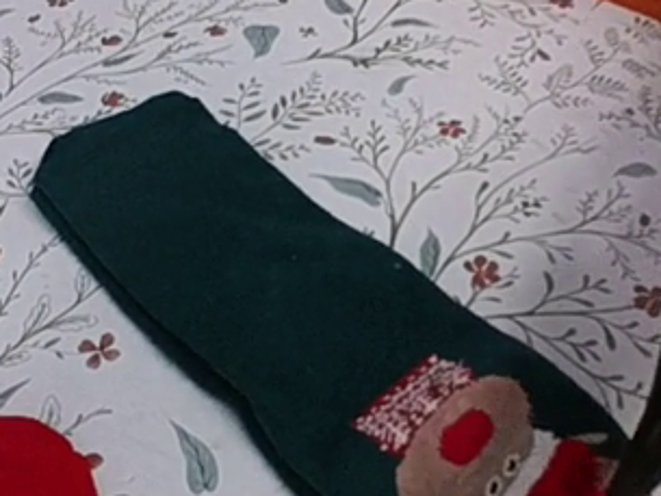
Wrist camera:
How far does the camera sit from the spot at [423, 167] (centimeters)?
about 32.2 centimeters
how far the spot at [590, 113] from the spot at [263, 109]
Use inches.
about 6.7 inches
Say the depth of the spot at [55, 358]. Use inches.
about 9.3 inches
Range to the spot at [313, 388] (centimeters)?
about 22.8 centimeters
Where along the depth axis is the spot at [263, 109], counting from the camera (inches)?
about 13.3 inches
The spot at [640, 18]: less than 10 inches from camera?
nope
